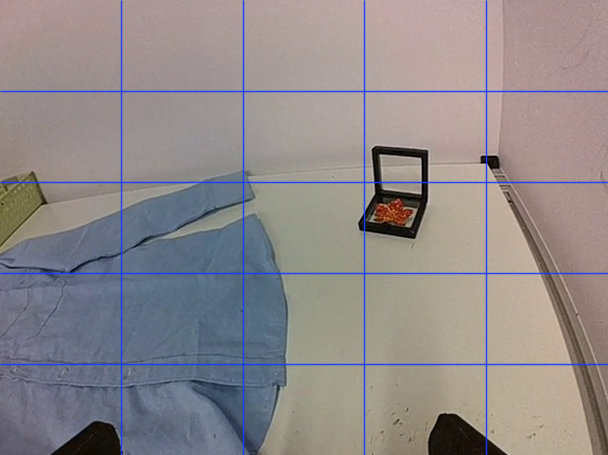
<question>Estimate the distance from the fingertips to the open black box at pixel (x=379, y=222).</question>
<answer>35.8 cm</answer>
